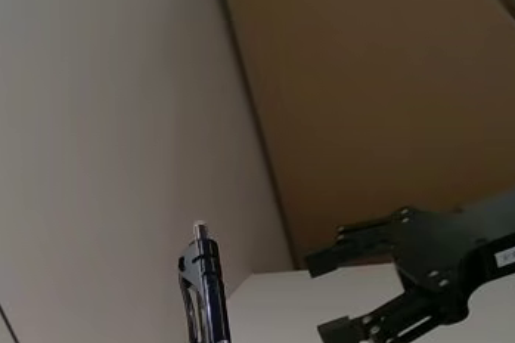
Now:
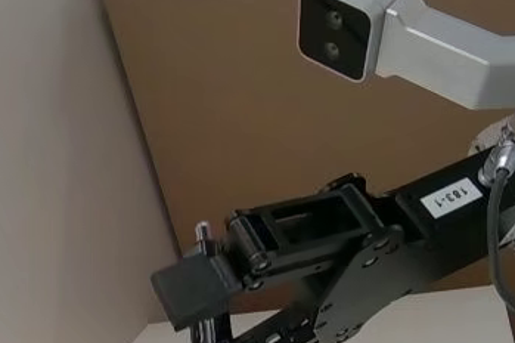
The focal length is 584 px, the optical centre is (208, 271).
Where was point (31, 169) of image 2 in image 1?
[145, 119]
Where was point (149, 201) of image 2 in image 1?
[255, 153]
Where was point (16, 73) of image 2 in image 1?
[133, 22]
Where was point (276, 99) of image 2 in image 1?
[395, 46]
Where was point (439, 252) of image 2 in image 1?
moved
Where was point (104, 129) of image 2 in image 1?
[213, 79]
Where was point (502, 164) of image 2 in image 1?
moved
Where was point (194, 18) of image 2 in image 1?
out of view
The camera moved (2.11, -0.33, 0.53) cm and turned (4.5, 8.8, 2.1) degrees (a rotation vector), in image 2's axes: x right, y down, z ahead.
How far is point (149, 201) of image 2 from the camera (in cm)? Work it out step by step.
Match in image 1: (255, 153)
Lens distortion: small
Without the rotation = (255, 153) rotated by (-4.5, -8.8, -2.1) degrees = (162, 200)
Shift in x = 162 − 149 = 13 px
Pixels from centre = 162 − 208 = -46 px
Depth = (focal length × move right − pixels from centre × move ahead) ÷ shift = (584 × 2.11 − (-46) × 0.53) ÷ 13 = (1232.24 − (-24.38)) ÷ 13 = 1256.62 ÷ 13 = 96.7 cm
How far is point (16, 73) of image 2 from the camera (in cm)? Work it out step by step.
Match in image 1: (133, 22)
Lens distortion: small
Without the rotation = (133, 22) rotated by (-4.5, -8.8, -2.1) degrees = (35, 72)
Shift in x = 35 − 16 = 19 px
Pixels from centre = 35 − 208 = -173 px
Depth = (focal length × move right − pixels from centre × move ahead) ÷ shift = (584 × 2.11 − (-173) × 0.53) ÷ 19 = (1232.24 − (-91.69)) ÷ 19 = 1323.93 ÷ 19 = 69.7 cm
